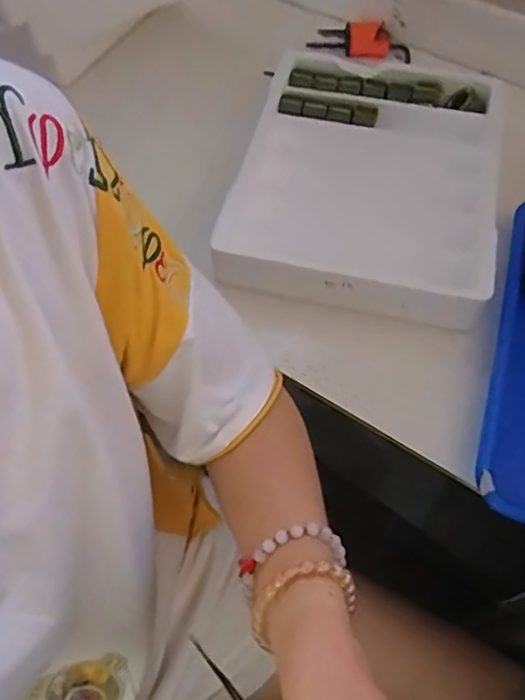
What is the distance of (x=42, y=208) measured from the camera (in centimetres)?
22.3

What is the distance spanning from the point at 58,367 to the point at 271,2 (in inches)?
30.19

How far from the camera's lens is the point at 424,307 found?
0.509m

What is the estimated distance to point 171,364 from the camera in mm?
318

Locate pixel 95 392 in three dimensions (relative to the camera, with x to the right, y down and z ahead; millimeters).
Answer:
(-80, 20, 270)

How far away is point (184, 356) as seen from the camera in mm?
313

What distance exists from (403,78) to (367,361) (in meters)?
0.335

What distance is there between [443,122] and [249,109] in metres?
0.262

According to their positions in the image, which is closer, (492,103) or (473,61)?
(492,103)

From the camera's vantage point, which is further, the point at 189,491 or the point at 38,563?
the point at 189,491

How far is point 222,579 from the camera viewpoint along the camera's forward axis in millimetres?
523

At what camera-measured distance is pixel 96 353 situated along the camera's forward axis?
0.868 ft

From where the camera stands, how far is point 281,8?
2.623 feet

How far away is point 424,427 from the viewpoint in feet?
2.081

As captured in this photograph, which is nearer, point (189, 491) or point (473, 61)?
point (189, 491)

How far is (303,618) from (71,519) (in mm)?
125

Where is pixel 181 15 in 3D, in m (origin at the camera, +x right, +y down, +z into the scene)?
(-0.109, -0.452, 0.744)

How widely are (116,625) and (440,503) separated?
0.613 metres

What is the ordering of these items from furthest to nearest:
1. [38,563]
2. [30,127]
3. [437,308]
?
[437,308], [38,563], [30,127]

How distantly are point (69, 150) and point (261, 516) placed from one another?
209mm

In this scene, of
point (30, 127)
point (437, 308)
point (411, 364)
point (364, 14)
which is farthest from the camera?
point (364, 14)

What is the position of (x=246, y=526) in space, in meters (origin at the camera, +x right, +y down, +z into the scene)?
(-0.009, 0.100, 0.319)

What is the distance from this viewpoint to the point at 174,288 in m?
0.307
